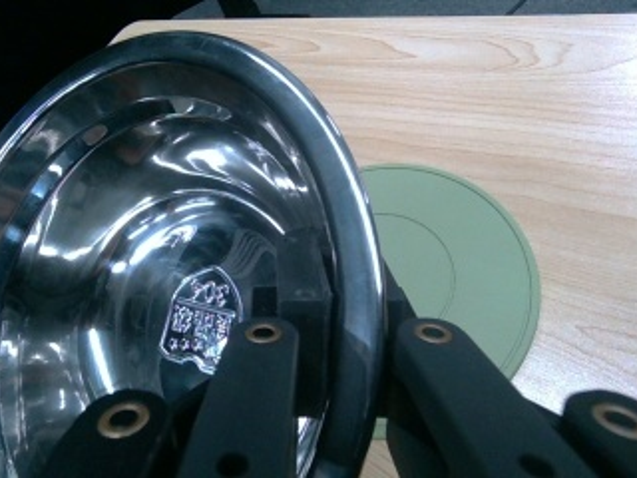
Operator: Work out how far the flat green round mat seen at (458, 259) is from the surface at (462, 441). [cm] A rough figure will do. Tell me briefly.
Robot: About 19 cm.
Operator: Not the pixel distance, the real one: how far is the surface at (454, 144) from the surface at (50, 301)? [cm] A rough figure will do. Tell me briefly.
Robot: About 24 cm.
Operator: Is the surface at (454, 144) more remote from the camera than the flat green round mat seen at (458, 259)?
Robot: Yes
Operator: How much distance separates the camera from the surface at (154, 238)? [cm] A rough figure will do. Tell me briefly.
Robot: The depth is 17 cm.
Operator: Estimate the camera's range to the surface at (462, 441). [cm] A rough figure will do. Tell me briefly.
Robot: 5 cm from the camera.
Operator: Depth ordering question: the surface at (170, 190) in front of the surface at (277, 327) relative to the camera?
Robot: No
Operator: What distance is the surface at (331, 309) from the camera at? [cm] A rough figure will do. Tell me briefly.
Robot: The camera is 8 cm from the surface at (331, 309).
